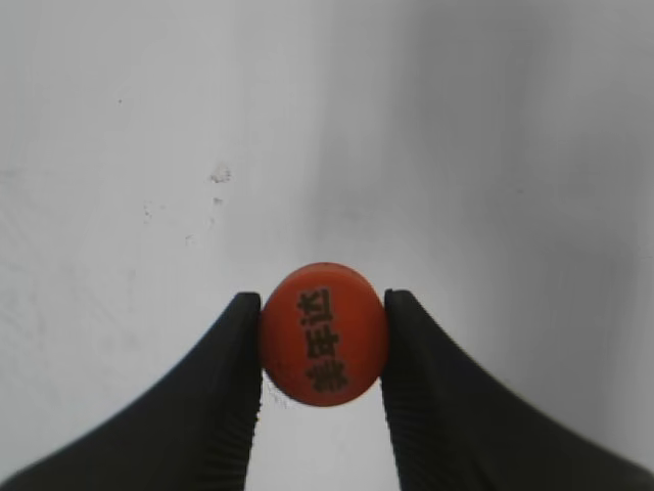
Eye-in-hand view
**Question:** How long would a straight line from the white table near (154, 152) to the point at (358, 301) be?
**Answer:** They're about 11.4 cm apart.

**Question:** What is the range offset of the white table near (154, 152) behind the orange cap near (324, 333)?
**Answer:** By about 8.2 cm.

**Question:** How far is the point at (592, 364) to the orange cap near (324, 333)?
**Answer:** Roughly 11.5 cm.

**Question:** So how far away from us is the point at (193, 393) in this picture?
**Answer:** It's about 7.8 cm away.

**Question:** Camera-to-point at (332, 301) range?
**Answer:** Looks like 10.3 cm.

**Question:** What is the true 3D distance from the point at (193, 393) to the point at (332, 301)?
**Answer:** ~3.5 cm

**Question:** I want to know how far the point at (160, 388) is from the point at (228, 380).
**Answer:** roughly 1.0 cm

**Question:** How far does the camera sit from the point at (228, 380)?
**Answer:** Approximately 8.2 cm.

